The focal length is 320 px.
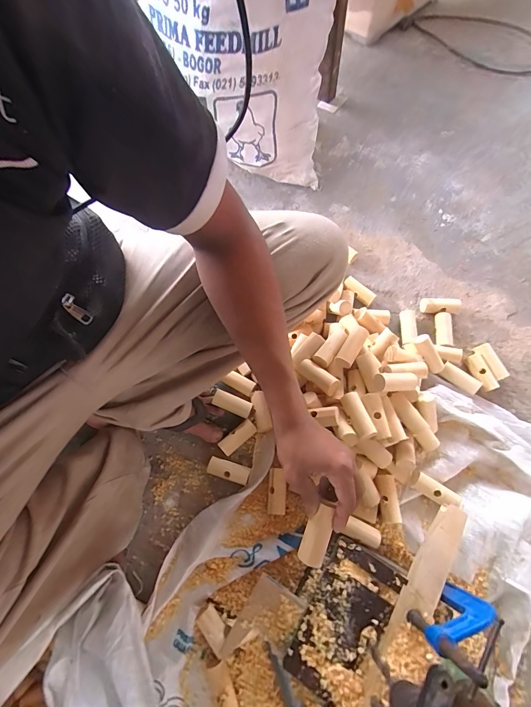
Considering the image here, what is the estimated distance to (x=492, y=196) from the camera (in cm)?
84.1

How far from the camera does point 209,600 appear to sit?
51.7 centimetres

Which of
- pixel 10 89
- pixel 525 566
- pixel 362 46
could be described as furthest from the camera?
pixel 362 46

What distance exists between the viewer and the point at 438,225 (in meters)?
0.804

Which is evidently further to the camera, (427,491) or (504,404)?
(504,404)

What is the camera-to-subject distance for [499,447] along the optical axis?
0.568 metres

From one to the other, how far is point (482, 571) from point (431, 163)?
0.947 meters

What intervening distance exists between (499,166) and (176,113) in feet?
3.375

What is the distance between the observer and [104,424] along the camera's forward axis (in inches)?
21.73

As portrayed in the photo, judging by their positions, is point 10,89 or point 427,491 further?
point 427,491

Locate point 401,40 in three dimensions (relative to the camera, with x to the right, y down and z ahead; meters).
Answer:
(0.462, -1.064, 1.101)

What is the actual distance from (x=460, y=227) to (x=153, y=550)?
967 millimetres

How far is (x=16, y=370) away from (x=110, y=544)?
0.296 m

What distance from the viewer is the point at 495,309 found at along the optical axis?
2.313 ft

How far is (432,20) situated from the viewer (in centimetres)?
111.5

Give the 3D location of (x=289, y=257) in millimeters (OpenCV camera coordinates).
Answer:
(31, -126, 424)

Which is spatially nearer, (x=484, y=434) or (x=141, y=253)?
(x=141, y=253)

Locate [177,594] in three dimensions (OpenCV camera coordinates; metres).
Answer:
(-0.142, 0.388, 0.521)

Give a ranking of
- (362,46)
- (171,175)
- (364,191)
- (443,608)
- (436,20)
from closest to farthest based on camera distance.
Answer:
(171,175)
(443,608)
(364,191)
(362,46)
(436,20)

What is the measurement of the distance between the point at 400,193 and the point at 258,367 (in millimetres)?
730

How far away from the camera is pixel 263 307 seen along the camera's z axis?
358mm

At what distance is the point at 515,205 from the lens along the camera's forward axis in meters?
0.822

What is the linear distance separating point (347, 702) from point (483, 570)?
0.949ft
